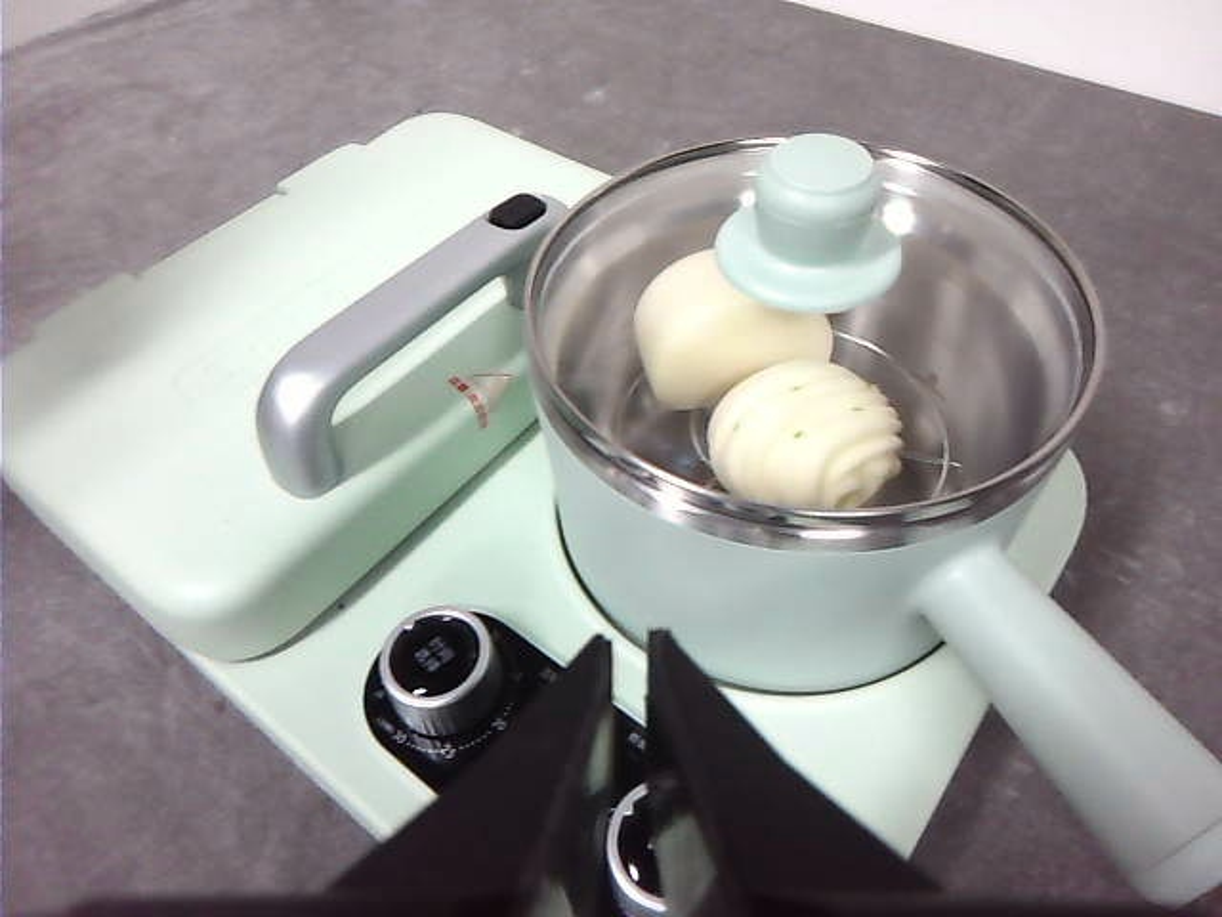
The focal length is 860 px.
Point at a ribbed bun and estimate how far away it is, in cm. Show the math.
Pixel: (806, 436)
Edges: (707, 435), (900, 435)
Size in the image = 900 - 707 = 193 px
Physical size: about 5.6 cm
Distance = focal length * physical size / size in the image = 860 * 5.6 / 193 = 25.0 cm
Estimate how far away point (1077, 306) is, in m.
0.239
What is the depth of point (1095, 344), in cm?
22.6
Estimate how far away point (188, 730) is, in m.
0.318
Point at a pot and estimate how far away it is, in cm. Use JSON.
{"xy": [764, 575], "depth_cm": 21.2}
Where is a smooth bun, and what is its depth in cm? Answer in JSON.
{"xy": [705, 325], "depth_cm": 27.2}
